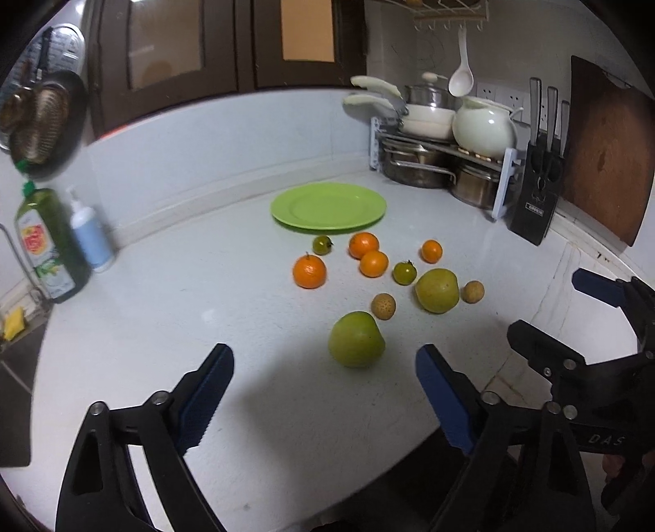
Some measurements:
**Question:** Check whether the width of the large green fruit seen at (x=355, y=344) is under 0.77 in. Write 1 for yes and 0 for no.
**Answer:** 0

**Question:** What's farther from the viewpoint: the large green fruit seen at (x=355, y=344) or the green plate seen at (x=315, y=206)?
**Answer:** green plate

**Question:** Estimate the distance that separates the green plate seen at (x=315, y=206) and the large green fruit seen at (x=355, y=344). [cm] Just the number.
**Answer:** 35.9

